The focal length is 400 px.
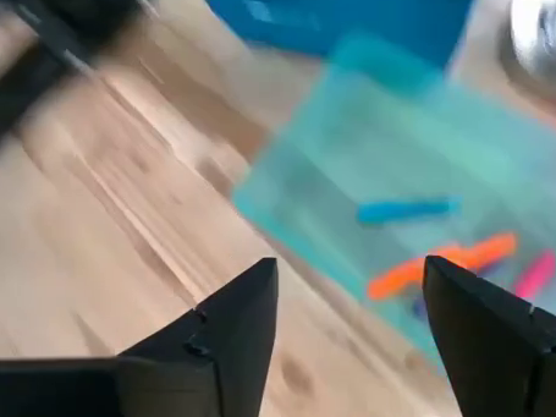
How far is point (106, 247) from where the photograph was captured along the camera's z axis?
0.433 m

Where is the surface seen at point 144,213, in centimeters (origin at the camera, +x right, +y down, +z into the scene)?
(-13.7, 0.5, 42.9)

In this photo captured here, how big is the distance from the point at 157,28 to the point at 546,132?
1.433 ft

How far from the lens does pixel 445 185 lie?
343 mm

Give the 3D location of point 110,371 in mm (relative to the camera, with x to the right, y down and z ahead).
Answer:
(-15, 15, 37)

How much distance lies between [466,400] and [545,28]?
1.160 feet

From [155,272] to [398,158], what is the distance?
0.263 metres

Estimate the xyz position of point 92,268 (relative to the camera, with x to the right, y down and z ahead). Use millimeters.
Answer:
(-191, 62, 432)

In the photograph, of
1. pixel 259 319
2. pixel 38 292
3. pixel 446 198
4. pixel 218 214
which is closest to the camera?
pixel 259 319

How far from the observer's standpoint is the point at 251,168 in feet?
1.326

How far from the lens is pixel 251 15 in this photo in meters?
0.418

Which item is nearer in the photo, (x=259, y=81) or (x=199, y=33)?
(x=259, y=81)

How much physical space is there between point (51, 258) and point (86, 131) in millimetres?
147

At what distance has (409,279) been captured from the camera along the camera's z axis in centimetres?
33.2

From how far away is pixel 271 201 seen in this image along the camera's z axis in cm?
39.0

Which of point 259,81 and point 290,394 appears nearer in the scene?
point 290,394

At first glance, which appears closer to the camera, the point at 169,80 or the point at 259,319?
the point at 259,319

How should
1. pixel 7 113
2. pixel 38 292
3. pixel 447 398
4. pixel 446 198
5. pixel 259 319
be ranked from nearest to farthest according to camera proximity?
pixel 259 319, pixel 447 398, pixel 446 198, pixel 38 292, pixel 7 113

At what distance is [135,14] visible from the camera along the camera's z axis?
1.622 ft

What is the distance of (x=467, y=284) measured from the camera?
82mm

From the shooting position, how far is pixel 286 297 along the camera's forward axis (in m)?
0.364

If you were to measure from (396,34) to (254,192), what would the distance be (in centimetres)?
21.4
